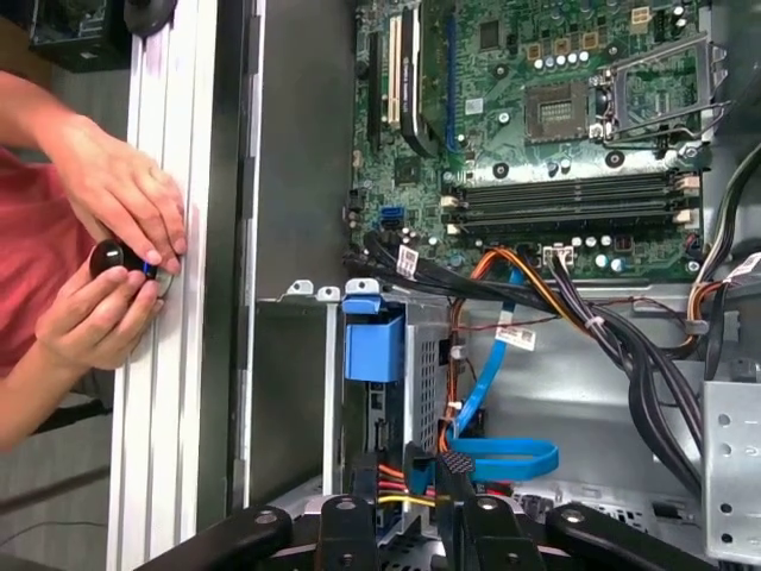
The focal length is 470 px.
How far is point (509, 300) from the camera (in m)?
0.284
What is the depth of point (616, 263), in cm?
30.2
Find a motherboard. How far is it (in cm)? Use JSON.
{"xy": [538, 127], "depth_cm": 33.3}
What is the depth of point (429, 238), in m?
0.358
